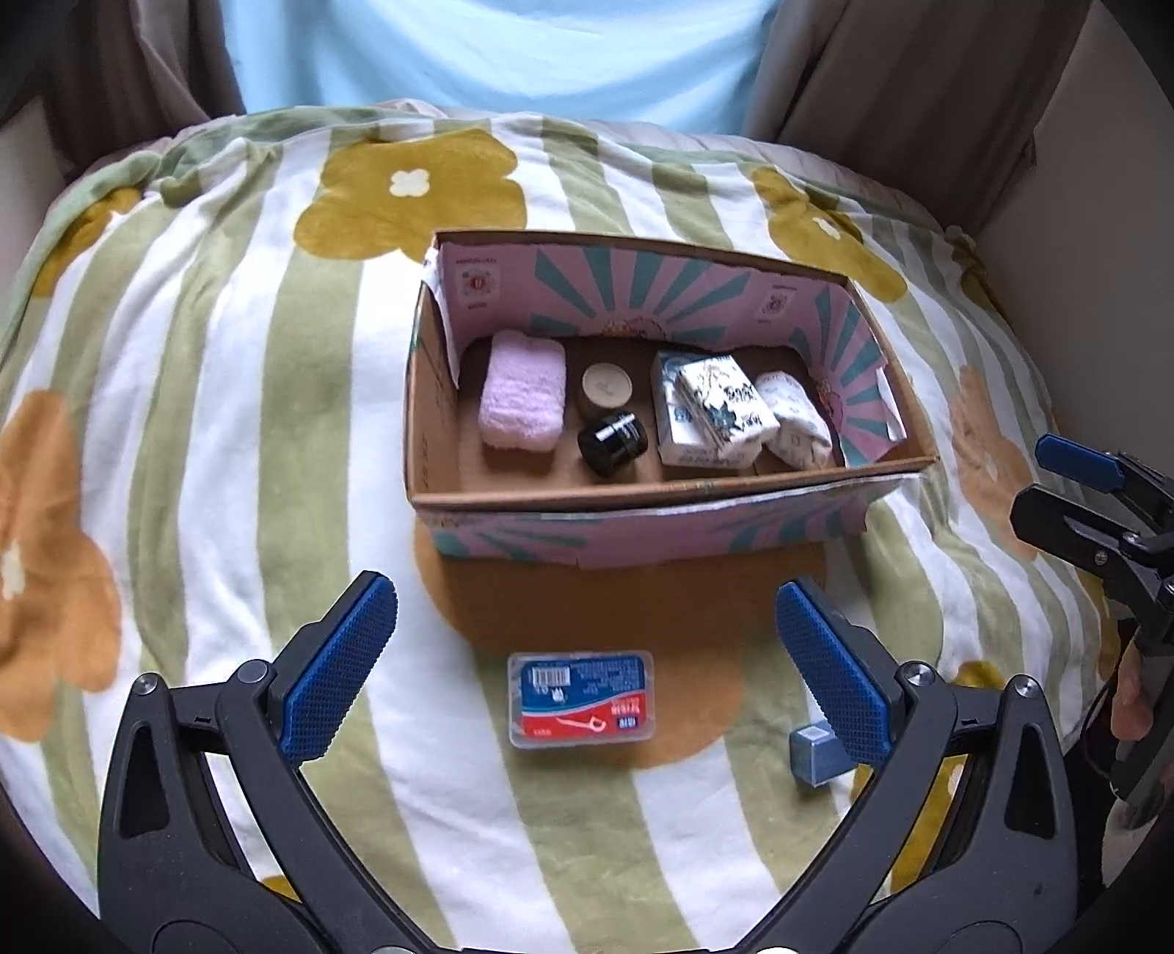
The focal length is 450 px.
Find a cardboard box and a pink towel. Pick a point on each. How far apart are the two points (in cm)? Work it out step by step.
Cardboard box: pixel (580, 289), depth ≈ 29.9 cm
Pink towel: pixel (523, 395), depth ≈ 27.9 cm
Difference in the image plane ≈ 8.5 cm
Depth difference = 29.9 − 27.9 = 2.0 cm
Total distance = √(difference in the image plane² + depth difference²) = √(8.5² + 2.0²) = 8.7 cm
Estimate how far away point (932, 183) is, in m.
0.748
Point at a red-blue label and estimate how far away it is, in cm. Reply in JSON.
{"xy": [596, 697], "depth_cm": 21.3}
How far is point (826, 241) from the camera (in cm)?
51.8
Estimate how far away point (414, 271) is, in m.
0.353
